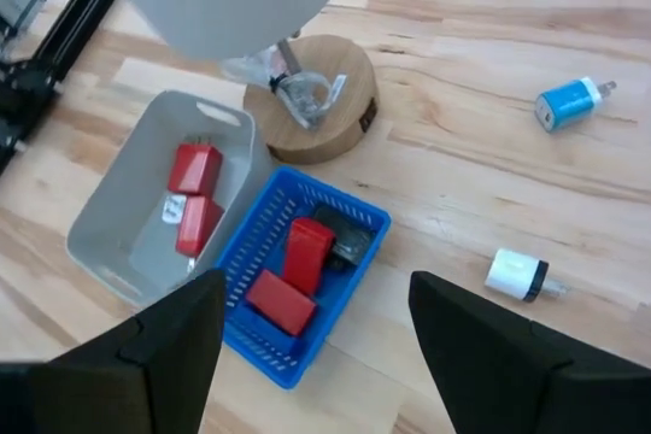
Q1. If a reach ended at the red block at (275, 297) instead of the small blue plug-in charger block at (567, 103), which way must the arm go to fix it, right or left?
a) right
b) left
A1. a) right

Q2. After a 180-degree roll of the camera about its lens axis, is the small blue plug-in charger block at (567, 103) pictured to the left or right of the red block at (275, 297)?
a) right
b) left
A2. b) left

